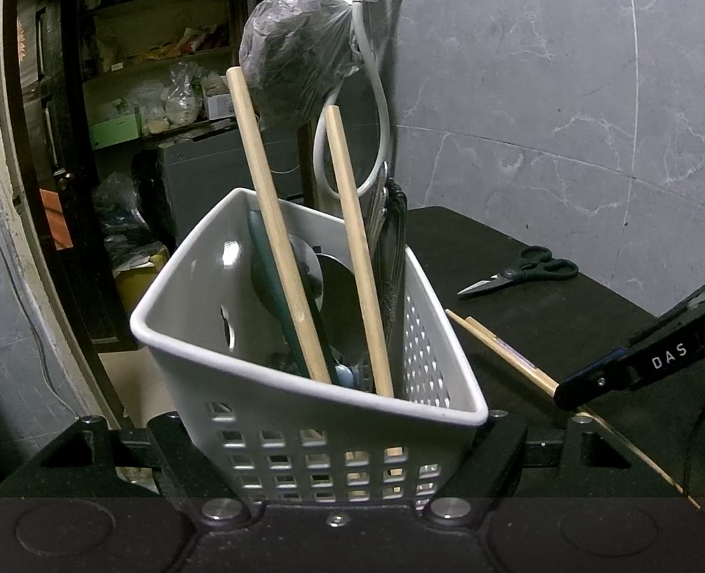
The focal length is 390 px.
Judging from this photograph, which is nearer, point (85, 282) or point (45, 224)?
point (45, 224)

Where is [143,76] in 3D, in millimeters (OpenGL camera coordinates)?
(-1027, 1069, -1535)

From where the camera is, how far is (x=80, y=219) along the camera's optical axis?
1278 millimetres

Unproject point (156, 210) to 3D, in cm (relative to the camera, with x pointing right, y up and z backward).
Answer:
(-86.7, 34.9, -155.8)

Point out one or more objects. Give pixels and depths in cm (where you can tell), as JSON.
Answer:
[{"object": "hanging plastic bag", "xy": [296, 58], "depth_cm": 58.1}, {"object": "white perforated utensil basket", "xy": [208, 339]}, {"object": "black table", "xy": [567, 319], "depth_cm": 36.6}, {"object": "white hose", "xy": [383, 115], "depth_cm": 74.2}, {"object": "chopsticks", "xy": [504, 352]}]

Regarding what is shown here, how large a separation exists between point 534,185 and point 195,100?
1.776 metres

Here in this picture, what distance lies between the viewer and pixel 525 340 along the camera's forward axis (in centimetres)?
34.0

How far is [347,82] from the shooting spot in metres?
0.726

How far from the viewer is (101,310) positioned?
1467 mm

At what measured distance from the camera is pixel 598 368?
0.658 feet

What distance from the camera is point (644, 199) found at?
33.8 centimetres

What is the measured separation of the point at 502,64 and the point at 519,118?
0.087 meters

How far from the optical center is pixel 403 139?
0.780 m

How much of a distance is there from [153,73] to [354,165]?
4.722 feet

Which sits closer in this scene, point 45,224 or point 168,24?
point 45,224

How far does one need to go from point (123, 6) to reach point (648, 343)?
222.9cm

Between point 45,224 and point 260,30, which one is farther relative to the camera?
point 45,224
